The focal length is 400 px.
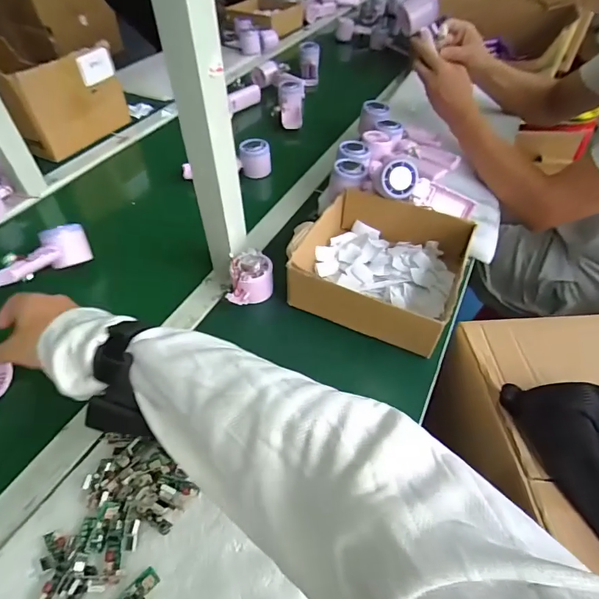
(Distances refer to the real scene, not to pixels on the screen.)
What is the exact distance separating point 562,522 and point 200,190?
512 millimetres

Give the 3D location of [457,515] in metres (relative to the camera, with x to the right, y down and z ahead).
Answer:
(0.077, 0.105, 0.194)

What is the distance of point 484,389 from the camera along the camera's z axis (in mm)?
469

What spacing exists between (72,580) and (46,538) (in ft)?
0.144

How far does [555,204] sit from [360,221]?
29.6 centimetres

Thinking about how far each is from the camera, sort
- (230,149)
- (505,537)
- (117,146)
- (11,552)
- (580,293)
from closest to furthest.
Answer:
1. (505,537)
2. (11,552)
3. (230,149)
4. (580,293)
5. (117,146)

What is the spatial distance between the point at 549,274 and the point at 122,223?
942mm

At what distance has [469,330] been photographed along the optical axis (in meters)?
0.519

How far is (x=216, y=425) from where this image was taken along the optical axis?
10.56 inches

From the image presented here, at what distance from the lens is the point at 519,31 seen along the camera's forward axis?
3.307ft

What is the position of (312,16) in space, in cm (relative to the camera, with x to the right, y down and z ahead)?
(4.5, -96.8, 136.6)

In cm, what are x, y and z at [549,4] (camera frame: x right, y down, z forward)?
(59.1, -69.8, 94.4)

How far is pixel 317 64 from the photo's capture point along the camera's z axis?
1066mm

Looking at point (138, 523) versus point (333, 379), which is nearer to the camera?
point (138, 523)

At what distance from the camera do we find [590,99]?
0.795m

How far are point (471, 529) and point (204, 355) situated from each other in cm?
19.2

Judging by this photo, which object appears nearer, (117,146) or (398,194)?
(398,194)

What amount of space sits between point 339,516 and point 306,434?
4.7 centimetres

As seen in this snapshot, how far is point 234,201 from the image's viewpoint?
513 millimetres

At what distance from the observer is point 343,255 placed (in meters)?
0.580

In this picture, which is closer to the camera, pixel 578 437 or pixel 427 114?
pixel 578 437

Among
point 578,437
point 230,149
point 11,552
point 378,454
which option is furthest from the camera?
point 230,149

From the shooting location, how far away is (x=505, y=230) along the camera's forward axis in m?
0.867
